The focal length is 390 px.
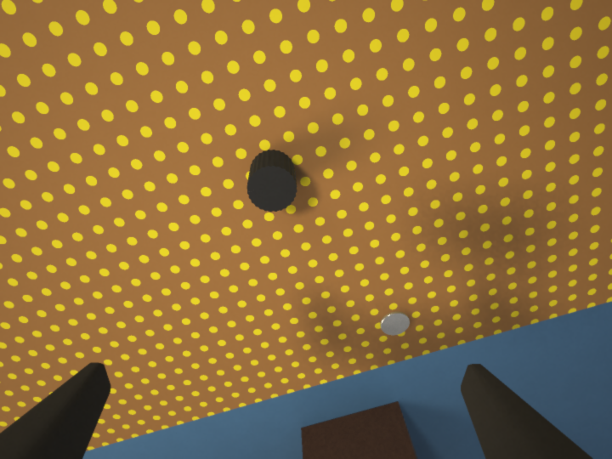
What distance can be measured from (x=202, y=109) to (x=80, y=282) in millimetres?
136

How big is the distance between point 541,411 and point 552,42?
2067 millimetres

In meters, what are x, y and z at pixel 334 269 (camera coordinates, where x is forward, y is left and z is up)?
(0.246, -0.018, -0.025)

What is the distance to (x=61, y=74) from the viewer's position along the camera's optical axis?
18.1cm

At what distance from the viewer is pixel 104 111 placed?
0.625 ft

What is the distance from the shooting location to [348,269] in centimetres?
24.7

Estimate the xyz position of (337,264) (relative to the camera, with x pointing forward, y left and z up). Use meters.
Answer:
(0.245, -0.020, -0.022)

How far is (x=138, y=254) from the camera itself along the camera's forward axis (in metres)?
0.232

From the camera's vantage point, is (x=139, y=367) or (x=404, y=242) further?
(x=139, y=367)

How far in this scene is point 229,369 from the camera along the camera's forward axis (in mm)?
284

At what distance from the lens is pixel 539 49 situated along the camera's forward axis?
19.0 cm

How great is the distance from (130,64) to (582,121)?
0.235 m

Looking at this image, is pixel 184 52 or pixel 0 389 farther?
pixel 0 389

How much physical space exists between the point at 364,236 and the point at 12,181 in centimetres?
19.6

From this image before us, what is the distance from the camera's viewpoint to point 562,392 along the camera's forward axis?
170.9 cm

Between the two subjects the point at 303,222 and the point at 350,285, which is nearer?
the point at 303,222

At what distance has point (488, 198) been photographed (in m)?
0.229
